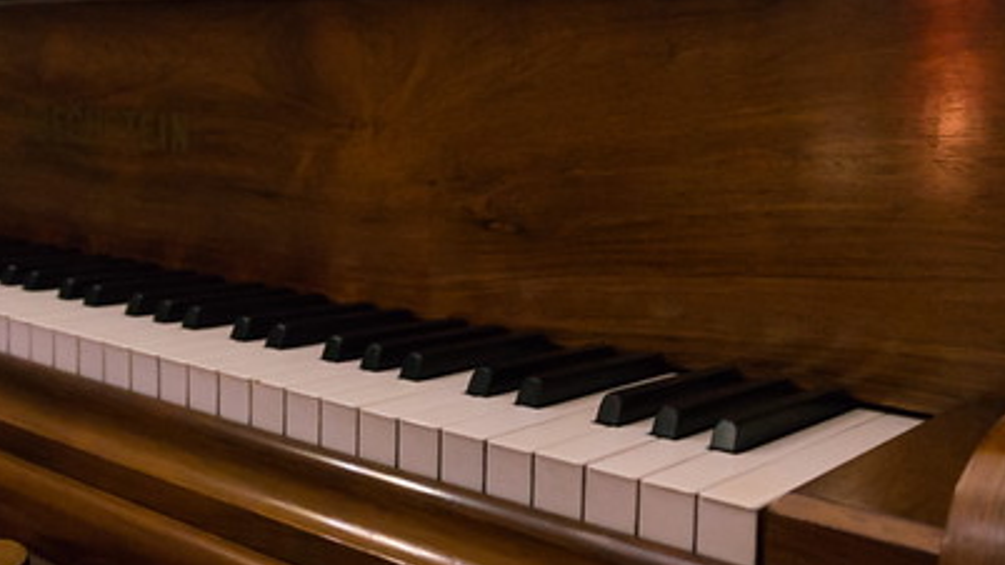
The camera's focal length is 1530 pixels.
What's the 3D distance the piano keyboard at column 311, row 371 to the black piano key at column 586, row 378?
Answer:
About 16.7 centimeters, straight-line.
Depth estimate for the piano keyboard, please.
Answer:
The depth is 91.3 centimeters.
